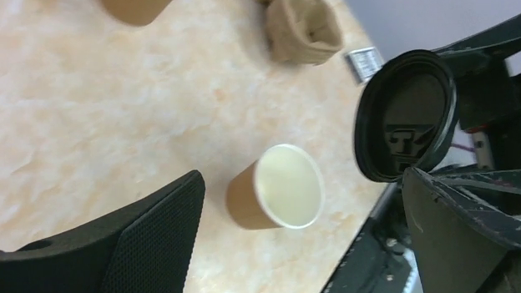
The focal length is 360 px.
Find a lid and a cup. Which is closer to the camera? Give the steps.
Lid: pixel (407, 117), depth ≈ 23.5 cm
Cup: pixel (275, 190), depth ≈ 41.1 cm
Compare the depths: 23.5 < 41.1
Closer to the camera: lid
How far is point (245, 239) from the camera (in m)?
0.416
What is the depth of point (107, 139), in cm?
35.7
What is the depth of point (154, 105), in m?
0.402
